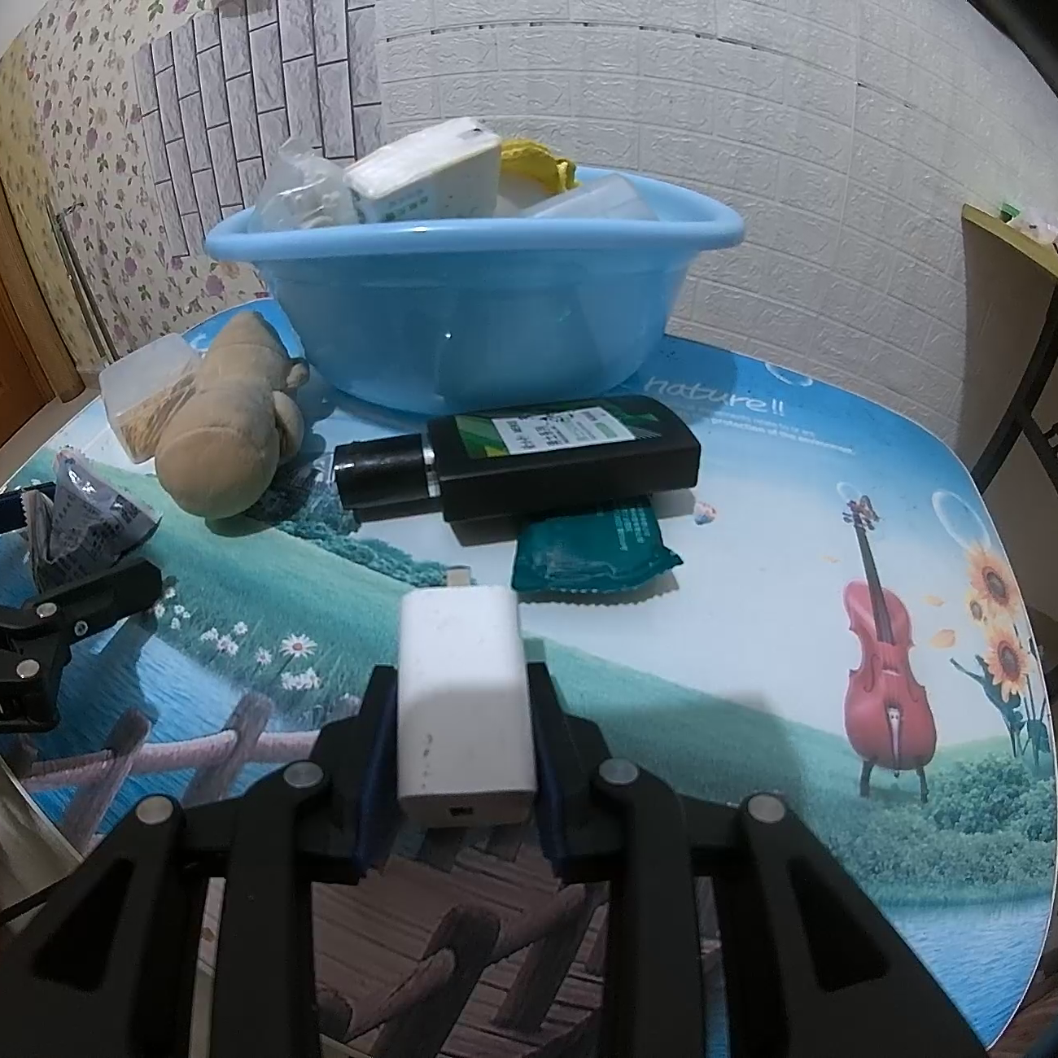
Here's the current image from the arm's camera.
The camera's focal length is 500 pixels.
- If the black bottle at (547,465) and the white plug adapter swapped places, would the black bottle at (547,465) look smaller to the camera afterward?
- No.
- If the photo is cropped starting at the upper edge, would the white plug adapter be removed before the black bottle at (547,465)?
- No.
